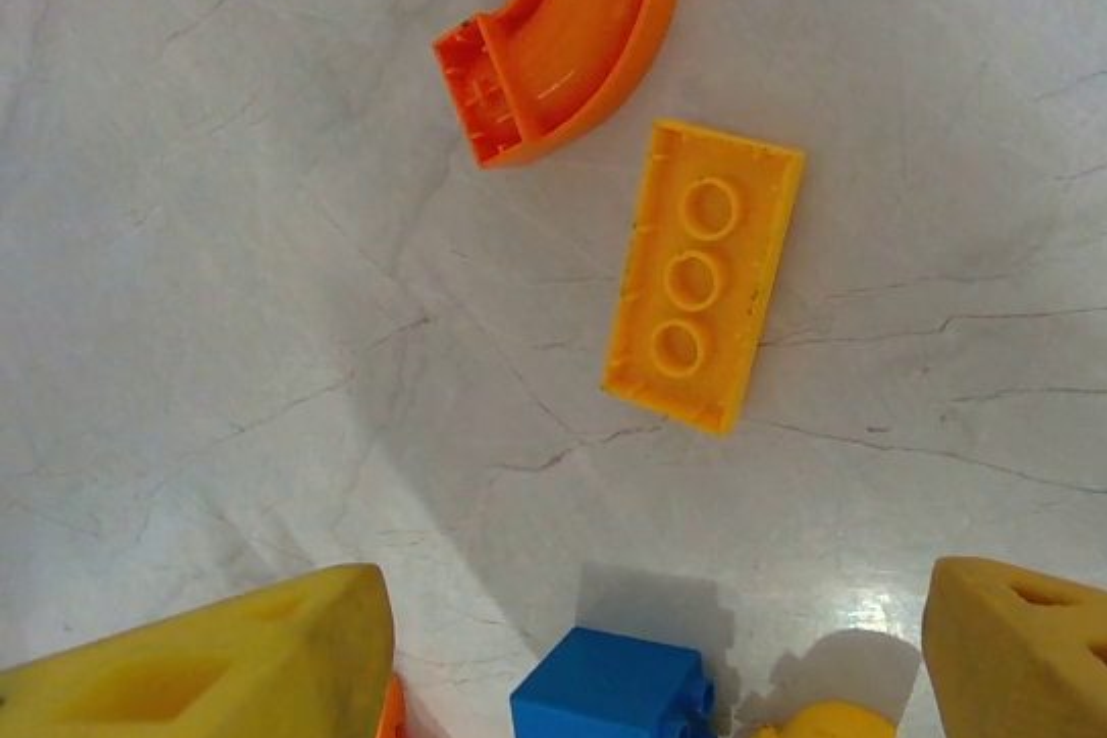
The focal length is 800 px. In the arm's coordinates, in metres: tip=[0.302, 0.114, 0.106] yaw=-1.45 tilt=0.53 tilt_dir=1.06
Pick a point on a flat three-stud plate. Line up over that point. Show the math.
Flat three-stud plate: at (700, 272)
Going straight down, the gripper lands at: (835, 400)
Offset right in the picture ≈ -0.029 m
Offset up in the picture ≈ 0.029 m
Picture right, in the arm's axes = (cos(yaw), sin(yaw)) = (cos(-1.45), sin(-1.45)) = (0.121, -0.993)
Picture up, in the arm's axes = (-sin(yaw), cos(yaw)) = (0.993, 0.121)
Move = offset right × picture right + offset up × picture up = -0.029 × (0.121, -0.993) + 0.029 × (0.993, 0.121) = (0.025, 0.032) m
Target = tip + move = (0.302, 0.114) + (0.025, 0.032) = (0.327, 0.146) m
Distance to move = √(0.025² + 0.032²) = 0.041 m
Lined up before the move (within 0.02 m)? 0.041 ≥ 0.02, so no
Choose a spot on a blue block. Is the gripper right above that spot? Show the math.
Blue block: at (612, 710)
Going straight down, the gripper lands at: (835, 400)
Offset right in the picture ≈ -0.044 m
Offset up in the picture ≈ -0.073 m
Picture right, in the arm's axes = (cos(yaw), sin(yaw)) = (cos(-1.45), sin(-1.45)) = (0.121, -0.993)
Picture up, in the arm's axes = (-sin(yaw), cos(yaw)) = (0.993, 0.121)
Move = offset right × picture right + offset up × picture up = -0.044 × (0.121, -0.993) + (-0.073) × (0.993, 0.121) = (-0.078, 0.035) m
Target = tip + move = (0.302, 0.114) + (-0.078, 0.035) = (0.224, 0.149) m
Distance to move = √((-0.078)² + 0.035²) = 0.085 m
Lined up (within 0.02 m)? 0.085 ≥ 0.02, so no
